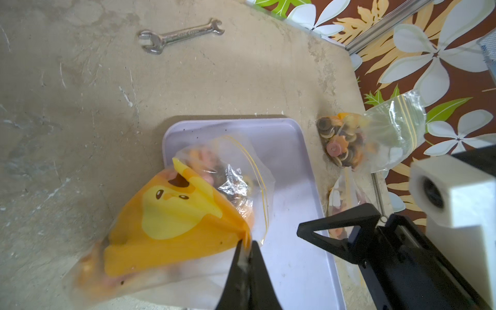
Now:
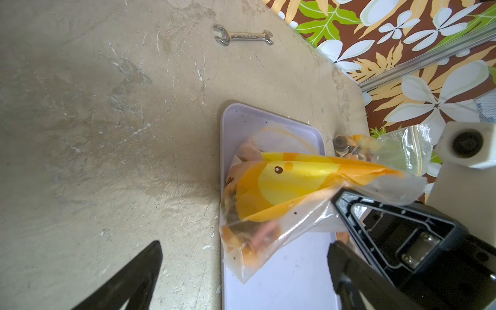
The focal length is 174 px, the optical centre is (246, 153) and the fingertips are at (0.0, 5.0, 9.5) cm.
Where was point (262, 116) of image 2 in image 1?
[218, 125]
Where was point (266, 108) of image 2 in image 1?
[225, 112]
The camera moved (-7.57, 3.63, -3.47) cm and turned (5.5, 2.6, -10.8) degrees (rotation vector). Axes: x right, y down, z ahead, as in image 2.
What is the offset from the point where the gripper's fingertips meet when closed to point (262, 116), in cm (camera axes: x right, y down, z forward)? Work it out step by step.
Same point in image 1: (218, 125)
Lens distortion: small
With the camera's turn undone = (218, 125) rotated by (-5.5, -2.6, 10.8) degrees = (214, 136)
Parallax in x = 214 − 262 = -48 px
Pixels from centre = 214 − 246 = -32 px
Depth = (focal length × move right − pixels from centre × move ahead) / parallax = (174 × (-7.57) − (-32) × (-3.47)) / (-48) = (-1317.18 − 111.04) / (-48) = -1428.22 / (-48) = 29.8 cm
Right of the camera ≈ 2.7 cm
Down from the camera ≈ -5.9 cm
Offset = (right, down, depth) − fingertips = (2.7, -5.9, 29.8) − (0.0, 5.0, 9.5) = (2.7, -10.9, 20.3) cm
Between the fingers? no
